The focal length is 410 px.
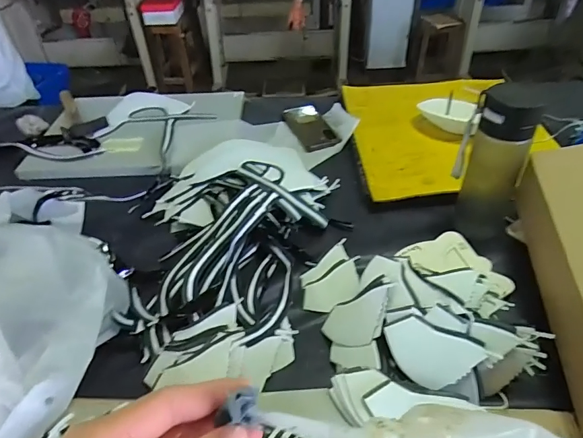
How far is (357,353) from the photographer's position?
0.453 meters

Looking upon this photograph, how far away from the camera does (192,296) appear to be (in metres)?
0.519

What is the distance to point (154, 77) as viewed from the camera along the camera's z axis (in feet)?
8.099

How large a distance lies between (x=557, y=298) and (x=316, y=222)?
1.041ft

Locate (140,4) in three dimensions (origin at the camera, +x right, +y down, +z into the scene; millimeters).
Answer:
(-861, -1222, 2355)

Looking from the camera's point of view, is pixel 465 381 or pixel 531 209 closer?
pixel 465 381

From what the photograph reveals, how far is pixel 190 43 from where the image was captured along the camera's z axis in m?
2.622

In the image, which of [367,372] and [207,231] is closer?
[367,372]

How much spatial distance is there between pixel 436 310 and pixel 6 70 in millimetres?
1387

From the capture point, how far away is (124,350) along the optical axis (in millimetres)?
500

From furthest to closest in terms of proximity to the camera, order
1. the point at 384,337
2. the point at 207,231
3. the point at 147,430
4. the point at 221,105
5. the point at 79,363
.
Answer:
the point at 221,105 → the point at 207,231 → the point at 384,337 → the point at 79,363 → the point at 147,430

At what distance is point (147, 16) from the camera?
2.316 meters

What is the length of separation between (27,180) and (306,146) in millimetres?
527

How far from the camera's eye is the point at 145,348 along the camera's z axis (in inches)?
18.78

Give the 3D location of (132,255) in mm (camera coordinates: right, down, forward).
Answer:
(-236, 54, 613)

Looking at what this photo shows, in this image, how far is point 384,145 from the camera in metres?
0.782

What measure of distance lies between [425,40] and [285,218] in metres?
2.311

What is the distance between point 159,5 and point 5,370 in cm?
253.7

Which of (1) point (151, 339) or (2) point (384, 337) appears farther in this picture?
(1) point (151, 339)

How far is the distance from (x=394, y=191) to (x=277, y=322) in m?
0.300

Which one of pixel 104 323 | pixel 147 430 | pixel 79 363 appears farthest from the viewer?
pixel 104 323

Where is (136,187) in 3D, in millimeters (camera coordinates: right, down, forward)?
(-276, -56, 739)

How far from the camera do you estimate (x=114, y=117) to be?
34.94 inches
